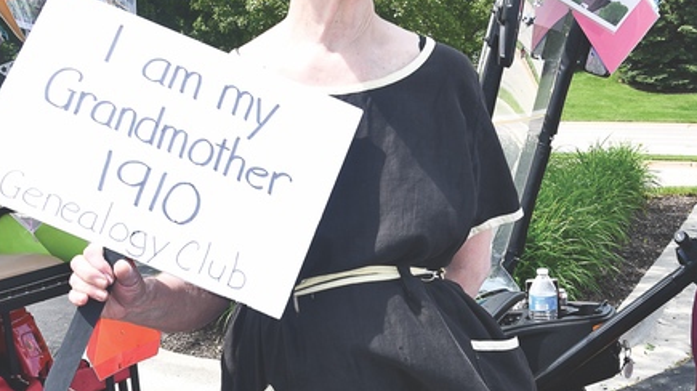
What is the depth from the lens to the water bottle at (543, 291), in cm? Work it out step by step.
Edge pixels: (543, 267), (543, 320)
Real size parallel to the image plane ≈ 13.8 cm
Apparent size = 320 − 267 = 53 px
Focal length ≈ 1050 px
Depth = focal length × real size / apparent size = 1050 × 13.8 / 53 = 273.4 cm
